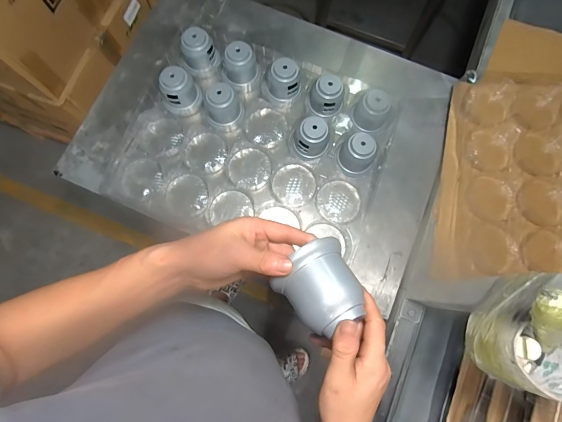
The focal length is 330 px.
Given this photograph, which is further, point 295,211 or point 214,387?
point 295,211

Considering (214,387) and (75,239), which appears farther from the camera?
(75,239)

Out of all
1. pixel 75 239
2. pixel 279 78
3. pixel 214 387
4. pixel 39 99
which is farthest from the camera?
pixel 75 239

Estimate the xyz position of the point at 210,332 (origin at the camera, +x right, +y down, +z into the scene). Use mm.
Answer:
(-102, 175, 473)

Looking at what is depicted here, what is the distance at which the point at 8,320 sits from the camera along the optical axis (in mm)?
334

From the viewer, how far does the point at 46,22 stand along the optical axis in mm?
870

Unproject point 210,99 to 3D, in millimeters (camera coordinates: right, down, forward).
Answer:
(-149, -235, 692)

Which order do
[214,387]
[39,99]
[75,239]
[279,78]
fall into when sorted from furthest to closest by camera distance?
1. [75,239]
2. [39,99]
3. [279,78]
4. [214,387]

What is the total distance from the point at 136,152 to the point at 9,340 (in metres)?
0.512

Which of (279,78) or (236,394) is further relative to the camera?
(279,78)

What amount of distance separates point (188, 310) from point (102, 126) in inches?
21.00

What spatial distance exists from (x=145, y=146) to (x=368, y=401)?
69.2 centimetres

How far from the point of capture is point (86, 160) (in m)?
0.767

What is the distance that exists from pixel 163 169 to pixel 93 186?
0.518 ft

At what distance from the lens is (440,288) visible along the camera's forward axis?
52.6cm

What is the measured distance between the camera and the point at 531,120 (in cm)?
73.0

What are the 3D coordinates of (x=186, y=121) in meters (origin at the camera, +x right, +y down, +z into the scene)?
(-0.224, -0.212, 0.773)

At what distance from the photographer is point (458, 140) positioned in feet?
2.423

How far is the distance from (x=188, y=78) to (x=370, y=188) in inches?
18.57

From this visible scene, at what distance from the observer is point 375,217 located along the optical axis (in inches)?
28.70

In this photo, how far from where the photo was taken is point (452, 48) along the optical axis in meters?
1.982

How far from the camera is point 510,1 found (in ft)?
2.807

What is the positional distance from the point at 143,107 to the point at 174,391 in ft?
2.101
